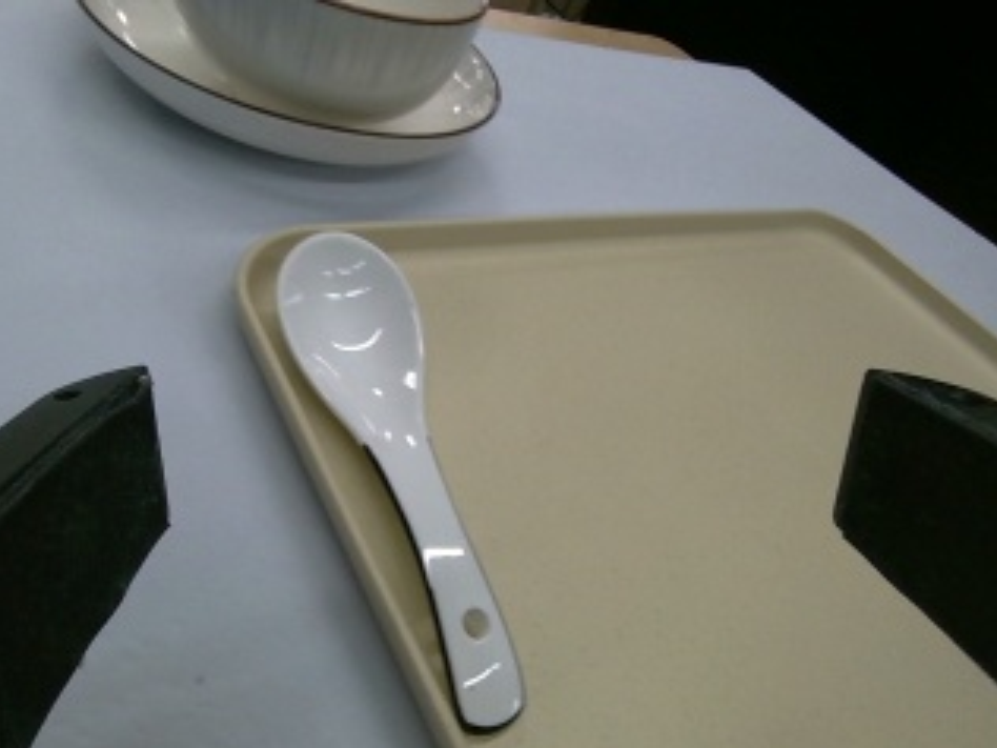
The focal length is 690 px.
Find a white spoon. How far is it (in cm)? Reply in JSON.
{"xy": [348, 301], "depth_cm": 19.7}
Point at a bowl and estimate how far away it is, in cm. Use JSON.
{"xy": [348, 55], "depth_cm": 22.1}
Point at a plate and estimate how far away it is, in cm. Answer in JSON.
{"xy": [219, 112], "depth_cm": 23.4}
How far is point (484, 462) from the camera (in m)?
0.197
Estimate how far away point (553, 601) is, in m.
0.174
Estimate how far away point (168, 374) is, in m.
0.184
